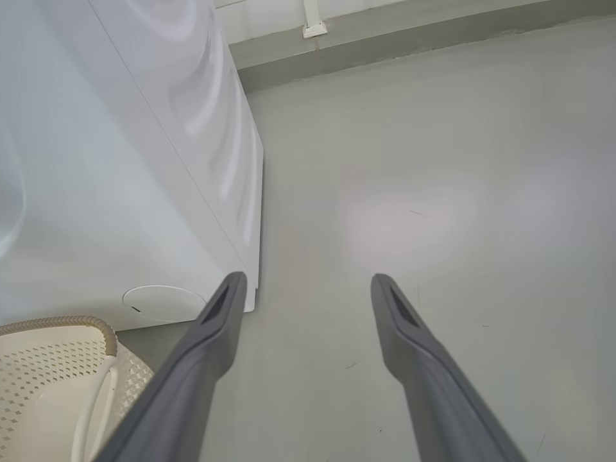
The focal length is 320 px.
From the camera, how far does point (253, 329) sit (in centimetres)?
42.9

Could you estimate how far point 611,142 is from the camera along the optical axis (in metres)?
0.489

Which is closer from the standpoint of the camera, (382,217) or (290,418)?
(290,418)

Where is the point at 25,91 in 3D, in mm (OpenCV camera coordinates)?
(-174, -86, 182)

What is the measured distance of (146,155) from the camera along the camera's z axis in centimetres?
23.2

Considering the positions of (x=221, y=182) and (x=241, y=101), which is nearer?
(x=221, y=182)

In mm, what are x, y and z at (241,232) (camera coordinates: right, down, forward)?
(-90, 3, 426)

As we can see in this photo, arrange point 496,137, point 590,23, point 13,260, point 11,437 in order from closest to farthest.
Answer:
point 13,260, point 11,437, point 496,137, point 590,23

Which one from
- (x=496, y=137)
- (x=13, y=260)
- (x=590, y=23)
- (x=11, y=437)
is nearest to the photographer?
(x=13, y=260)

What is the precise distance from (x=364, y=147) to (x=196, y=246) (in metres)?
0.426

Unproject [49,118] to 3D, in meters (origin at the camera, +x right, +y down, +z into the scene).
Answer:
(-0.169, -0.074, 0.196)

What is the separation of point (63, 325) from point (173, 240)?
18.2 cm

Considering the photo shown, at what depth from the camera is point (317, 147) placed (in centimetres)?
65.4

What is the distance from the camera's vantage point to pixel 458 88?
26.71 inches

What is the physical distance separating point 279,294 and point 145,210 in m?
0.241

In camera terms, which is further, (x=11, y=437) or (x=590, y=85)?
(x=590, y=85)

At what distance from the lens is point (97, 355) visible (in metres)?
0.384

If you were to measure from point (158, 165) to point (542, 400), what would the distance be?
417mm

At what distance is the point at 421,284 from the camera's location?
16.26 inches

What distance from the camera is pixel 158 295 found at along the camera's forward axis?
36.7 cm

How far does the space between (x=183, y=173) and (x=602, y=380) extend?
0.452 metres

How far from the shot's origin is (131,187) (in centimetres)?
24.3

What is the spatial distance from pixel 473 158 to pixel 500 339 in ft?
1.020
